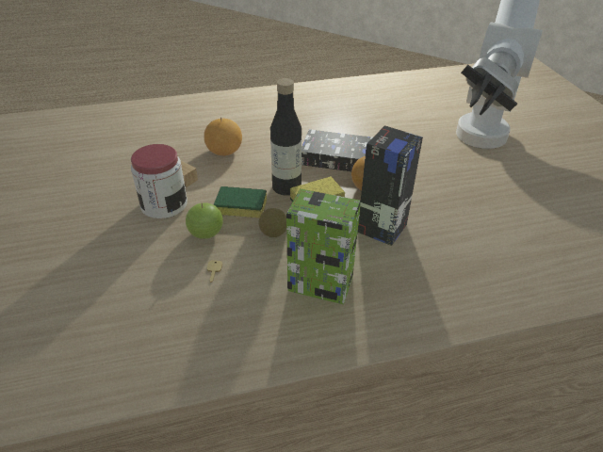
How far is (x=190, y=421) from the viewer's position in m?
1.510

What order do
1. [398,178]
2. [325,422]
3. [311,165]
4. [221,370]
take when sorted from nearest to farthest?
1. [221,370]
2. [398,178]
3. [311,165]
4. [325,422]

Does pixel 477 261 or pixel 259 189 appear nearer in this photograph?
pixel 477 261

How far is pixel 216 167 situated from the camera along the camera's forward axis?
1.129 m

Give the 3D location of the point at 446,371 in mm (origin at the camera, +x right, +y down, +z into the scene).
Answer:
(455, 458, 1642)

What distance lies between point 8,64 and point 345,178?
3112 millimetres

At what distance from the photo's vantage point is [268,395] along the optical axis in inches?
29.17

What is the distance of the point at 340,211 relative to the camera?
755mm

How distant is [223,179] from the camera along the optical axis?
1095mm

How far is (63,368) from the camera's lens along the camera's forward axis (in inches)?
29.36

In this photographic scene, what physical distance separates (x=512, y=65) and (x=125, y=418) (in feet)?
2.792

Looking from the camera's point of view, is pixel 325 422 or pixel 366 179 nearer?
pixel 366 179

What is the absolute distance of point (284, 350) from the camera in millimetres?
771

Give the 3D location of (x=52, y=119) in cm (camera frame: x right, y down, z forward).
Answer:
(-61.1, -26.2, 128.0)

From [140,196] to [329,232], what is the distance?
0.408 m

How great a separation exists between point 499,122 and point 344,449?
955 mm

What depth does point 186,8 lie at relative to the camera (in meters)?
4.135

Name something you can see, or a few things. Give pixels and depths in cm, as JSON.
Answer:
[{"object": "ball", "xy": [272, 222], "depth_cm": 92.3}, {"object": "box", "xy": [388, 184], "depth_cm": 86.7}]
